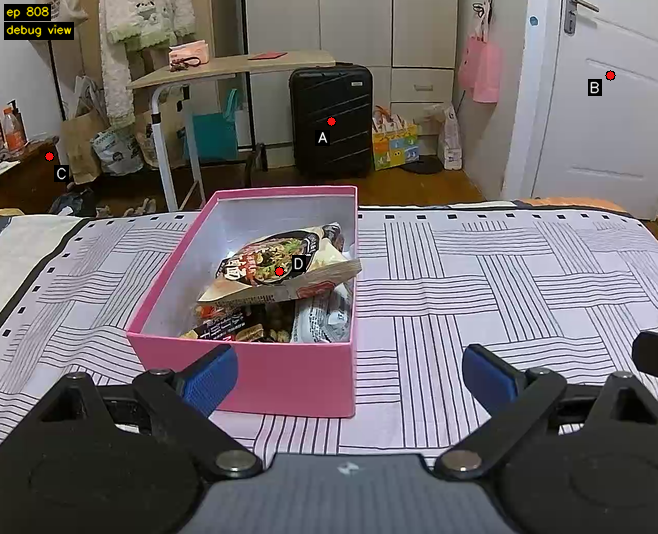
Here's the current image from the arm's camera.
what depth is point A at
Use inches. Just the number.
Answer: 62.6
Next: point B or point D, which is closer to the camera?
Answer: point D
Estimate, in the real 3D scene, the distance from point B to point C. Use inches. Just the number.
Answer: 83.9
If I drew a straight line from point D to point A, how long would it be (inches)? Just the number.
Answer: 55.0
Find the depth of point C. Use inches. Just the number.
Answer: 40.9
